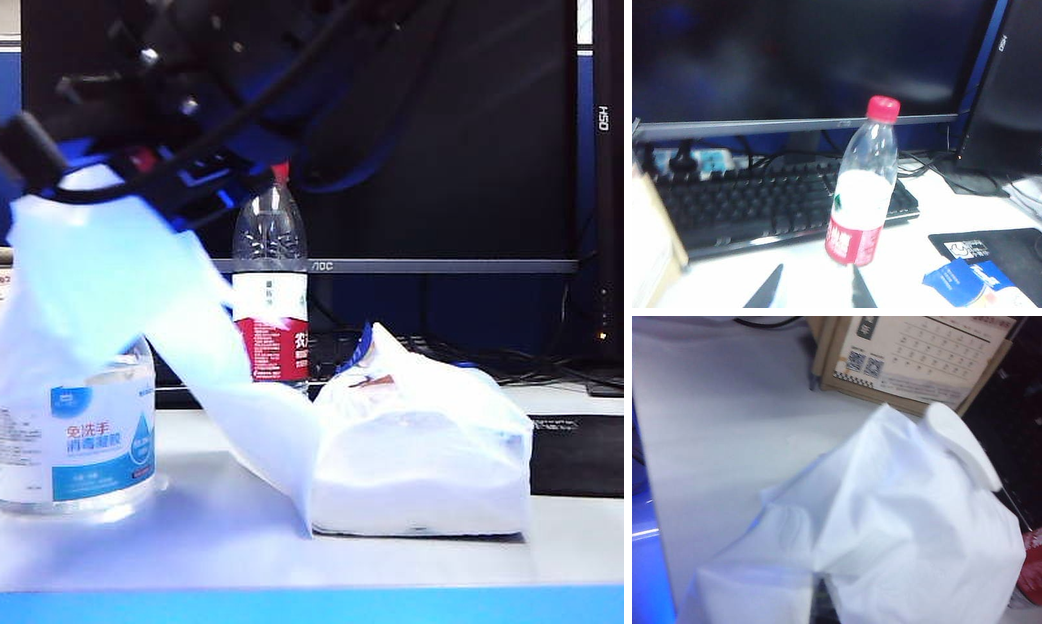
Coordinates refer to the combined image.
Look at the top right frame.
| the keyboard seen at column 753, row 199 left or right of hand | left |
| fingertip plane to the keyboard seen at column 753, row 199 (cm) | 26.7 |
